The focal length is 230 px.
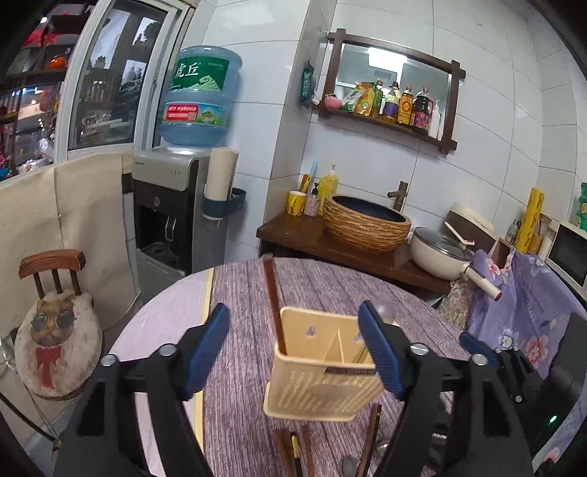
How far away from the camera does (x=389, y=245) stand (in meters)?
0.794

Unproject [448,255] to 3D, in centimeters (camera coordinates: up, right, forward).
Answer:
(-3.2, 54.7, 65.9)

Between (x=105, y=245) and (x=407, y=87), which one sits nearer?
(x=105, y=245)

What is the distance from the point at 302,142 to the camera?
1051mm

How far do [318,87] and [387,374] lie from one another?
1255 millimetres

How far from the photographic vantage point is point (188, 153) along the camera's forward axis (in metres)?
0.646

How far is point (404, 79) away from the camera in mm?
823

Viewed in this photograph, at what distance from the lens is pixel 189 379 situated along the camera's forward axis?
56 millimetres

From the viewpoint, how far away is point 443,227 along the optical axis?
1.040 metres

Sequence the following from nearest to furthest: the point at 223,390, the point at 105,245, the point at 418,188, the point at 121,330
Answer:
the point at 223,390, the point at 105,245, the point at 121,330, the point at 418,188

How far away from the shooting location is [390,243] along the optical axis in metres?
0.785

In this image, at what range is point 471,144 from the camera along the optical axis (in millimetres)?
830

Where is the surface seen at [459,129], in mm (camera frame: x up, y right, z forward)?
(618, 872, 828)

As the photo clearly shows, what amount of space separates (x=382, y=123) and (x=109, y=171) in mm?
1181

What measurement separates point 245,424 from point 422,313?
0.509 metres

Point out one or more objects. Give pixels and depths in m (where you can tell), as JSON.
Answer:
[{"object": "brown chopstick", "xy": [273, 300]}, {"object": "cat-cushion chair", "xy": [59, 330]}, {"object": "cream perforated utensil holder", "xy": [323, 371], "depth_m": 0.181}, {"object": "water dispenser", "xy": [172, 205]}]

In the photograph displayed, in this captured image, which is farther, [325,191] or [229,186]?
[325,191]

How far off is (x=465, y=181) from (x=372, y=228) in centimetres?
72.9
